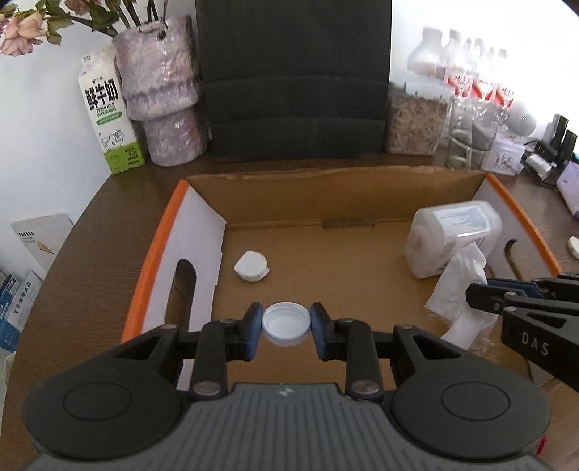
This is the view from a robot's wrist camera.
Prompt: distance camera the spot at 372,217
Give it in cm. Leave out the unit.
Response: 28.3

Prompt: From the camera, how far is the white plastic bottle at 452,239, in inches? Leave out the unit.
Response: 7.5

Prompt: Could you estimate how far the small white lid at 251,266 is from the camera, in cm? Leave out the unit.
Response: 24.1

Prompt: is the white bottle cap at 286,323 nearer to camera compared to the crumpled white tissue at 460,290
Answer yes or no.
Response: yes

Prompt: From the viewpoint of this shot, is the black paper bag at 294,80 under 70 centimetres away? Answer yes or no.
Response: yes

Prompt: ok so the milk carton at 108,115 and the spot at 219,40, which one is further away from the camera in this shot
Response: milk carton at 108,115

